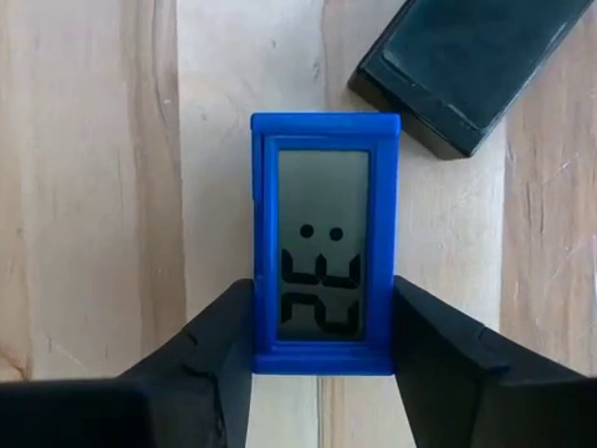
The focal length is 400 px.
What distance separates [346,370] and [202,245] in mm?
48

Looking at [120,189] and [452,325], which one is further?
[120,189]

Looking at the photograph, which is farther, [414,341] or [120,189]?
[120,189]

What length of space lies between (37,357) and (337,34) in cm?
11.9

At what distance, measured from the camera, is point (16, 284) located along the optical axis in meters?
0.105

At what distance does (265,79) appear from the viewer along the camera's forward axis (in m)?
0.104

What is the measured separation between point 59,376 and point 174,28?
99mm

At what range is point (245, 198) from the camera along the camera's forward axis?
107 mm

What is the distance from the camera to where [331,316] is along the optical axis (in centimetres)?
9.4

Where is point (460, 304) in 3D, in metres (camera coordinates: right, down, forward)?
(0.045, 0.022, 0.113)

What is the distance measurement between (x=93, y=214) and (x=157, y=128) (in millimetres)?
28

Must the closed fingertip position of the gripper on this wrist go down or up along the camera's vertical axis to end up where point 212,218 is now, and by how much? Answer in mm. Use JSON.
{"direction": "up", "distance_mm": 20}

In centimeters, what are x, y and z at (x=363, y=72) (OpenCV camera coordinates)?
(1.5, -3.4, 9.1)

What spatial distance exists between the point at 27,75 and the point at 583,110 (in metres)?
0.148

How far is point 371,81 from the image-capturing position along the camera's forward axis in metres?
0.092

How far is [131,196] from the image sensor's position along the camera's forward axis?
4.13 inches

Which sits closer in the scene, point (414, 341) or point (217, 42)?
point (414, 341)

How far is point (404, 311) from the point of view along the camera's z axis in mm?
87

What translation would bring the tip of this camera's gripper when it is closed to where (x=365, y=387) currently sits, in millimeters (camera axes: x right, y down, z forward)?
(11, 27, 4)

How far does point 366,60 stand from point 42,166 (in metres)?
0.086

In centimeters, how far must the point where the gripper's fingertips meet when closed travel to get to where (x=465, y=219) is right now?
4.3

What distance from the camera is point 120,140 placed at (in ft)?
0.340

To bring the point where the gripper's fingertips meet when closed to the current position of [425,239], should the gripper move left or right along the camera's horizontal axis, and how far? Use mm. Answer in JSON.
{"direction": "right", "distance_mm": 27}

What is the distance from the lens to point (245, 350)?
0.081 metres

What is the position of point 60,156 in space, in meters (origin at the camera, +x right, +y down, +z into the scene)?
(-0.062, -0.018, 0.103)
